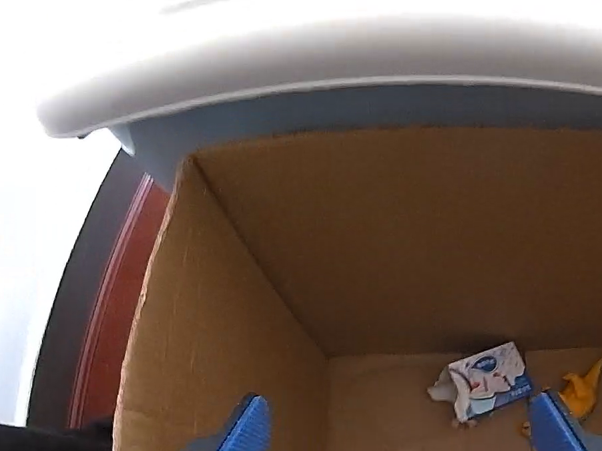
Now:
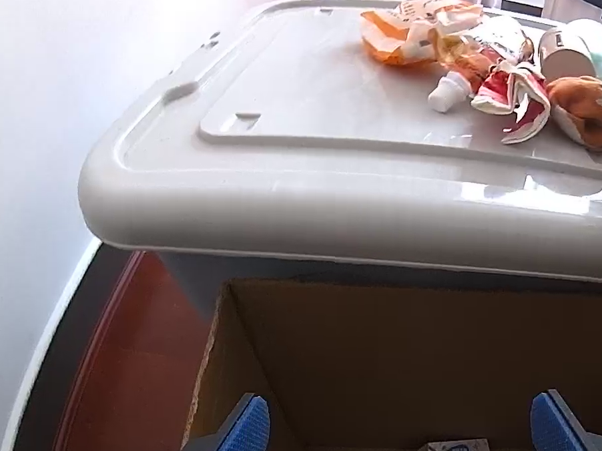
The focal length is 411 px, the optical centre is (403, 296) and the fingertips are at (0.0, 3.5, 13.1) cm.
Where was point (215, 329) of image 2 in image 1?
[173, 206]
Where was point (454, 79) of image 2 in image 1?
out of view
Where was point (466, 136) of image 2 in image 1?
out of view
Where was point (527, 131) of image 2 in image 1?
out of view
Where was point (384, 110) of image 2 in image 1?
out of view
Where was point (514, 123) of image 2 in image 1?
out of view
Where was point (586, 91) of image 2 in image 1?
out of view
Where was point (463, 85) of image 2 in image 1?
out of view
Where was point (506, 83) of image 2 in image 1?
out of view
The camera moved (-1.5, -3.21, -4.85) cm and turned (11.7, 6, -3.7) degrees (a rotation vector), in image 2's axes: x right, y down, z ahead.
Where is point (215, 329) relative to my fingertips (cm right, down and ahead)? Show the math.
In image 1: (173, 206)
Lens distortion: too large to triangulate
Depth by eye ≈ 19.1 cm
Right of the camera ≈ -9.4 cm
Down from the camera ≈ 1.6 cm
Offset = (right, down, depth) - fingertips = (-9.4, 1.6, 19.1) - (0.0, 3.5, 13.1) = (-9.4, -1.9, 6.0) cm
Would closing now pinch that exact spot? no
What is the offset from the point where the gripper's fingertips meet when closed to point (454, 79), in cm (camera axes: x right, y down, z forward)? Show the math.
In image 1: out of view, so can't triangulate
Depth by eye ≈ 23.7 cm
Right of the camera ≈ 3.3 cm
Down from the camera ≈ -14.0 cm
Offset = (right, down, depth) - fingertips = (3.3, -14.0, 23.7) - (0.0, 3.5, 13.1) = (3.3, -17.5, 10.6) cm
Would closing now pinch that exact spot? no
